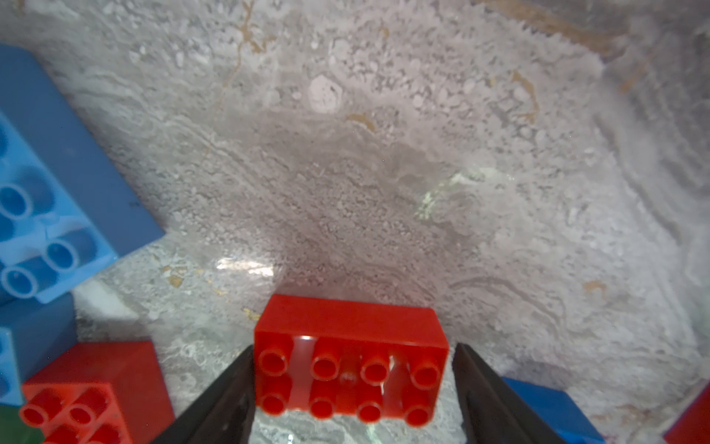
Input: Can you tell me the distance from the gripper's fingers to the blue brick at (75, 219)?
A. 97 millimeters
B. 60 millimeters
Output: A
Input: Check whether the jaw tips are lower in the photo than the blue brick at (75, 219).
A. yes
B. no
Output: A
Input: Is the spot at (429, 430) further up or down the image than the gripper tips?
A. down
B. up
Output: A
